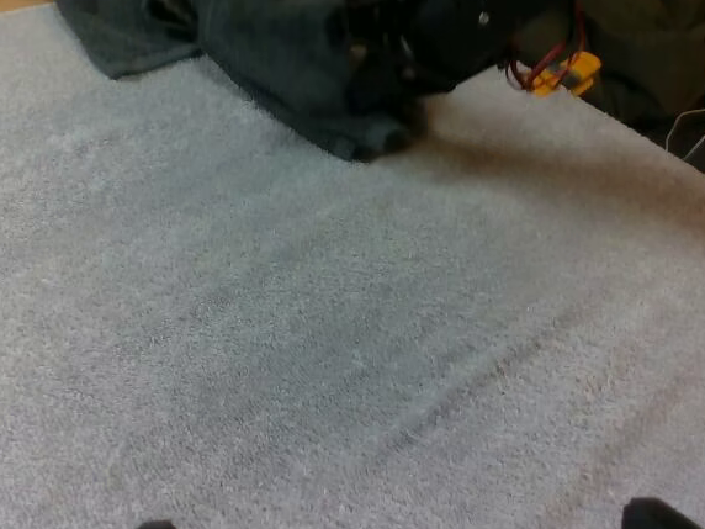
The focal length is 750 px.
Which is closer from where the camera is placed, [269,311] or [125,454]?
[125,454]

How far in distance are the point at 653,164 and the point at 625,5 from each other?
1.711 ft

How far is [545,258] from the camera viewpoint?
49.2 centimetres

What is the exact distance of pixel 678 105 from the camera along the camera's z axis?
1.092 m

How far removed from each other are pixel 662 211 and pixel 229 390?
36.1 centimetres

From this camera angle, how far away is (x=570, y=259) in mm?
496

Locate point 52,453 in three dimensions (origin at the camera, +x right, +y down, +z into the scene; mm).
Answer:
(-132, 83, 334)

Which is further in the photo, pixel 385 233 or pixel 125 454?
pixel 385 233

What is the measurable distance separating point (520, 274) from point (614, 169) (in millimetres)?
170

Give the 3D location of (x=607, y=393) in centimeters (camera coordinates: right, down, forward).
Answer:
(14.2, 7.2, 41.8)

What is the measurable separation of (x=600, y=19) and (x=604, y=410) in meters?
0.763

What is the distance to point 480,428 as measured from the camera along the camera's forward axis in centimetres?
38.4

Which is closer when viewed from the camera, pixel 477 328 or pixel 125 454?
pixel 125 454

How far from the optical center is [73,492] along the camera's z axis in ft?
1.060

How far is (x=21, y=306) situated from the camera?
389 mm

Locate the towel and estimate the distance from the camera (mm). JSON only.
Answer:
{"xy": [263, 46], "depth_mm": 534}

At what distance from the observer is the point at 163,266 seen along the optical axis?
42.5cm

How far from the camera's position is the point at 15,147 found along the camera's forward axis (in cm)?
47.6
